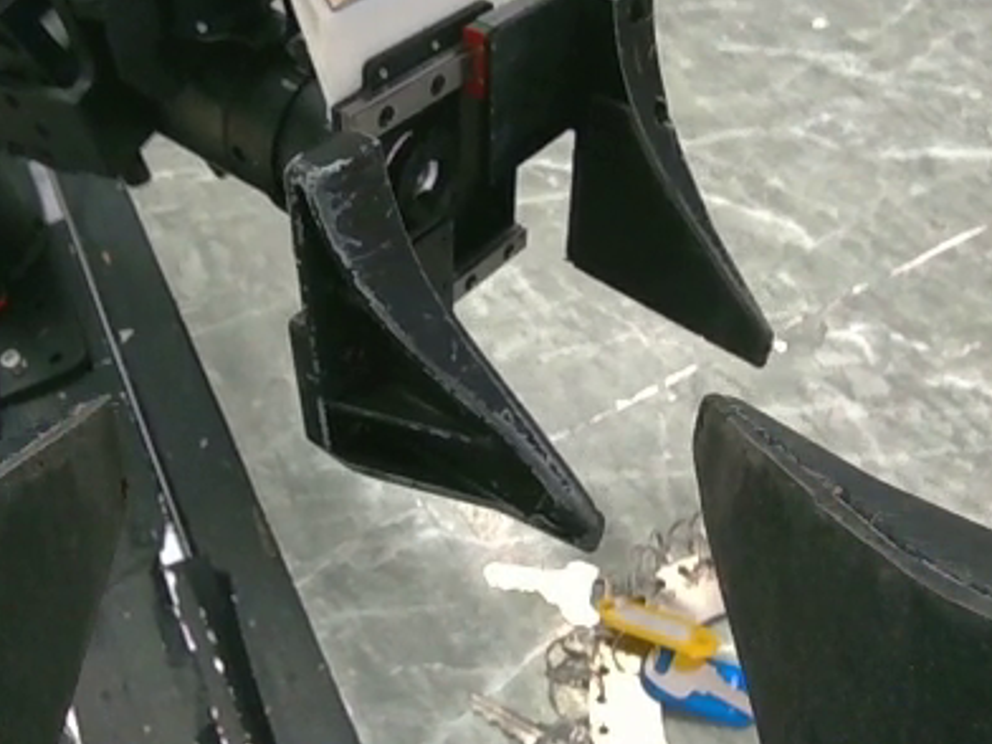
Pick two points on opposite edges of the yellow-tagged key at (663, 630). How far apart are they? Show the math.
True size ≈ 4.6 cm
Edge pixels: (605, 600), (713, 656)
Apparent size = sqrt((713 - 605)^2 + (656 - 600)^2) = 122 px
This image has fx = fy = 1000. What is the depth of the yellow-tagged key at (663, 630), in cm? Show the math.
Depth = focal length * true size / apparent size = 1000 * 4.6 / 122 = 37.7 cm
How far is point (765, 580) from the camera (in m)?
0.12
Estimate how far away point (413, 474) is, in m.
0.28
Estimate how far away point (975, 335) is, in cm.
47.6
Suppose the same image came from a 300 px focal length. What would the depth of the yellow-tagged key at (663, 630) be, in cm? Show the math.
Depth = focal length * true size / apparent size = 300 * 4.6 / 122 = 11.3 cm
